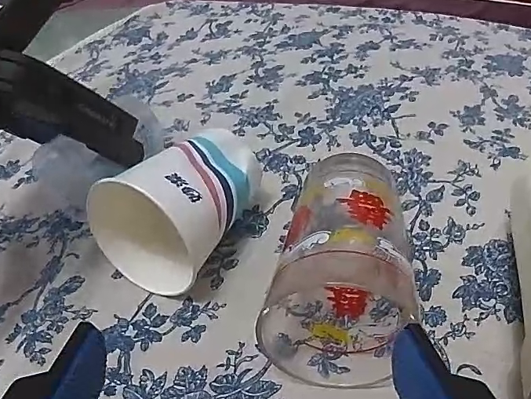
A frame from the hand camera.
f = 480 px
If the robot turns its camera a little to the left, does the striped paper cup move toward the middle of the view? yes
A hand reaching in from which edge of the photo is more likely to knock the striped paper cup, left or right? left
